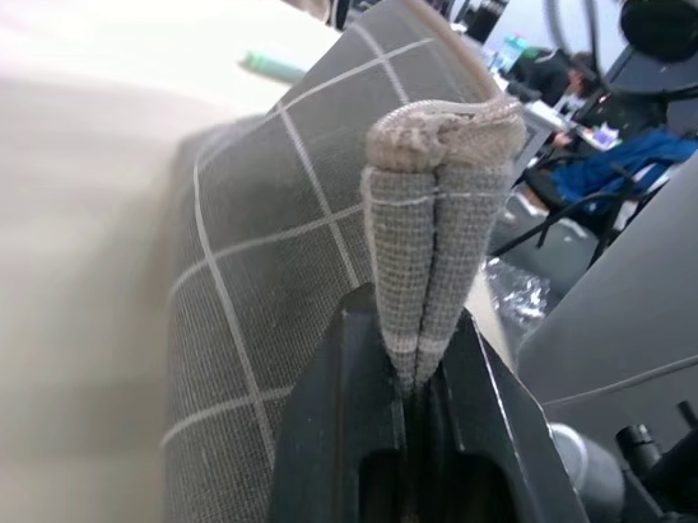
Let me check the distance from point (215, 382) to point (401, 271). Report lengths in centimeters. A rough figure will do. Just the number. 7
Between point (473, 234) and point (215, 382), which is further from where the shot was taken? point (215, 382)
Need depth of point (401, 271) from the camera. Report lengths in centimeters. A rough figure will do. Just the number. 6
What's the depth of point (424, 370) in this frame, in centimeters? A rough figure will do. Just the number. 6
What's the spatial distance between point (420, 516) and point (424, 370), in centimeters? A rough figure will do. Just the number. 2
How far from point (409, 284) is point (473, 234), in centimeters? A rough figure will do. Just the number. 1
